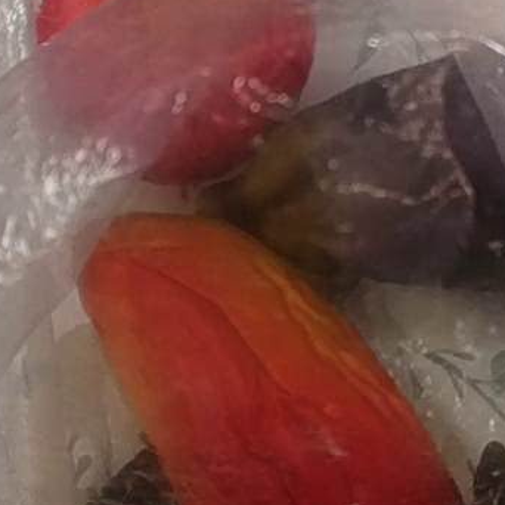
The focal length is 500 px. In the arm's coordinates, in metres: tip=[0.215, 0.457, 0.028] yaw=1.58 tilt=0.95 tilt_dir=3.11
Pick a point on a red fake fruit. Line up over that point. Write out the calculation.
Red fake fruit: at (293, 448)
Spot straight below the gripper: (320, 473)
Offset right in the picture ≈ -0.005 m
Offset up in the picture ≈ 0.005 m
Picture right, in the arm's axes = (cos(yaw), sin(yaw)) = (cos(1.58), sin(1.58)) = (-0.009, 1.000)
Picture up, in the arm's axes = (-sin(yaw), cos(yaw)) = (-1.000, -0.009)
Move = offset right × picture right + offset up × picture up = -0.005 × (-0.009, 1.000) + 0.005 × (-1.000, -0.009) = (-0.005, -0.005) m
Goal = tip + move = (0.215, 0.457) + (-0.005, -0.005) = (0.210, 0.452) m
Length of the move = √((-0.005)² + (-0.005)²) = 0.007 m
Lined up already (within 0.02 m)? 0.007 < 0.02, so yes
